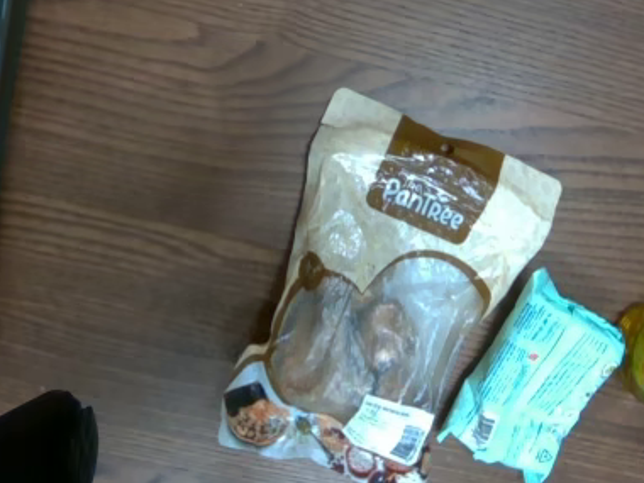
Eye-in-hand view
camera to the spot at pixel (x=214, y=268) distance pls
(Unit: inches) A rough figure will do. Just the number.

14

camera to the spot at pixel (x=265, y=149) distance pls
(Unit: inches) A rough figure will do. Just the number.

14

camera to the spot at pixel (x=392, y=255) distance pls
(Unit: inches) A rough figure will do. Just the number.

13

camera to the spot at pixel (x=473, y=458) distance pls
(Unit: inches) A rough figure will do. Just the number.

15

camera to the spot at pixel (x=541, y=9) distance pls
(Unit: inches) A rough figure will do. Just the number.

13

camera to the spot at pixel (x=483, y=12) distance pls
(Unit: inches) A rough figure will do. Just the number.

13

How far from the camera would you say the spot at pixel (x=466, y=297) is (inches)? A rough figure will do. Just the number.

13

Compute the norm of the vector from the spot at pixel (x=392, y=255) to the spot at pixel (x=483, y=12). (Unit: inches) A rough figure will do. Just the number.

6

